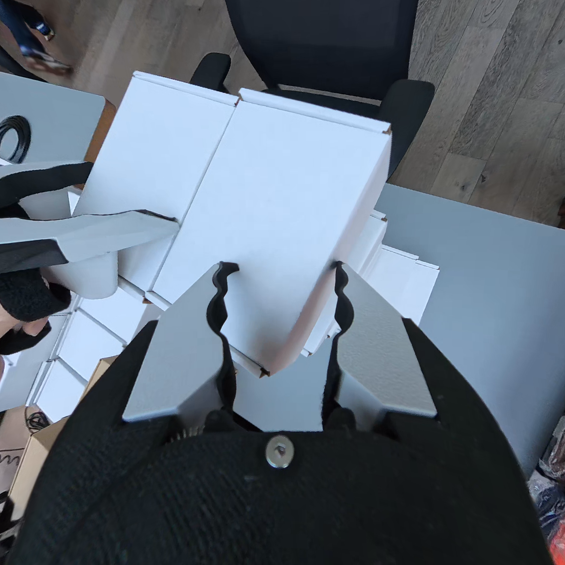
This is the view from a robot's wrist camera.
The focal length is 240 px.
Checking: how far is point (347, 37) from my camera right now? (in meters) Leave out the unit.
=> 0.556
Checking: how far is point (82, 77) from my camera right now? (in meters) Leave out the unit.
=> 1.978
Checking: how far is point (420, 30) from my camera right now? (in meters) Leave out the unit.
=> 1.211
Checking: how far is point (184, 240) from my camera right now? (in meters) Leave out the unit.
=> 0.167
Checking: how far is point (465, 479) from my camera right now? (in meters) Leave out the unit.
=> 0.049
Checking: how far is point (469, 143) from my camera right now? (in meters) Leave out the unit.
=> 1.101
